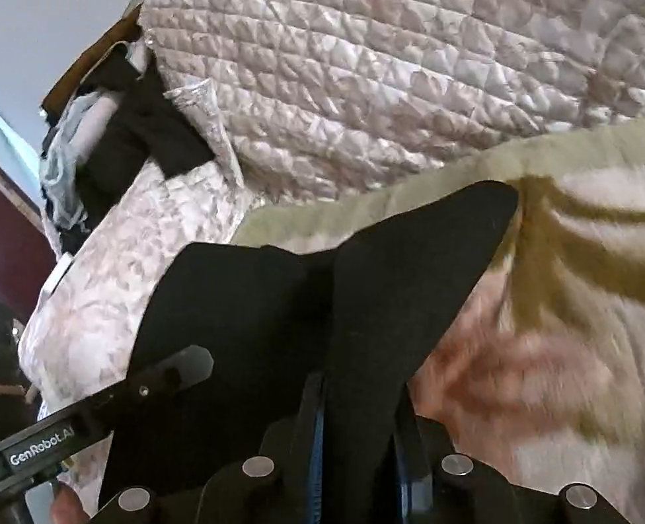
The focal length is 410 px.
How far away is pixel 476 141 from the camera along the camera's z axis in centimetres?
38.2

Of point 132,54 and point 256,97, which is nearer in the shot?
point 256,97

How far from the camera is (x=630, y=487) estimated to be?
0.112m

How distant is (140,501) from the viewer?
2.50 inches

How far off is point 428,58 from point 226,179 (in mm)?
346

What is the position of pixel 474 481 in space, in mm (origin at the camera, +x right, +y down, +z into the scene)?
(28, 42, 65)

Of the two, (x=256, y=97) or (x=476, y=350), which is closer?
(x=476, y=350)

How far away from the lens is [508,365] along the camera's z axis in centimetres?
19.9

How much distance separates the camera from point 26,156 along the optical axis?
1.862 m

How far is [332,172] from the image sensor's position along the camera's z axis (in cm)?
51.2

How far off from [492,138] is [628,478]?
336 mm

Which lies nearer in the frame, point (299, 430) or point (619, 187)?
point (299, 430)

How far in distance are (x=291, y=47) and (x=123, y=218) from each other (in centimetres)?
31.2

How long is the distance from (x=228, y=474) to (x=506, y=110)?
38.8cm

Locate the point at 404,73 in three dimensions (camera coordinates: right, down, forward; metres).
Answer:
(0.082, -0.197, 0.383)

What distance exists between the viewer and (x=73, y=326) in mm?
435

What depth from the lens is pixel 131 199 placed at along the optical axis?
52.7 cm

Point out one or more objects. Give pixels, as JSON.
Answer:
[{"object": "pants", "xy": [382, 304]}]
